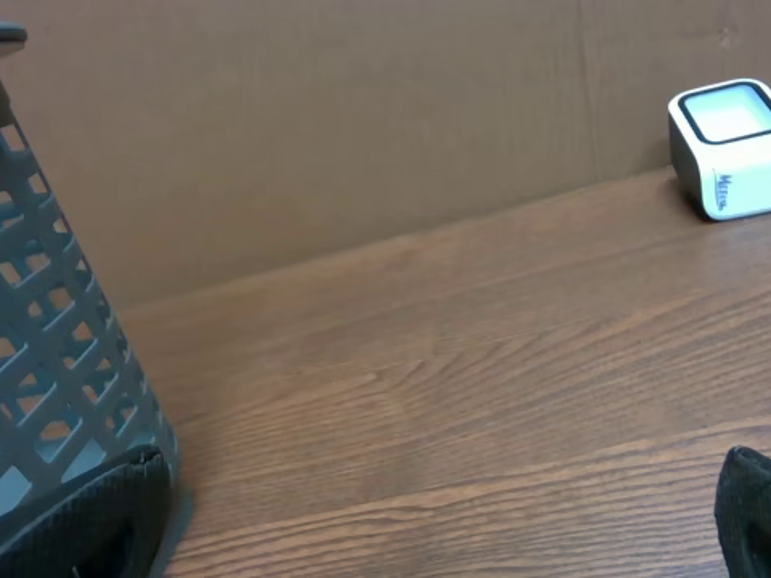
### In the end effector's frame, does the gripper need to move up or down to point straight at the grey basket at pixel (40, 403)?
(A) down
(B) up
A

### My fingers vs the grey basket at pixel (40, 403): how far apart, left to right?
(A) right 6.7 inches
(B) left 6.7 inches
B

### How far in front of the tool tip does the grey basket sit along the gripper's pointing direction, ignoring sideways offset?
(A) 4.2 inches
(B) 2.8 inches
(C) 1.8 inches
A

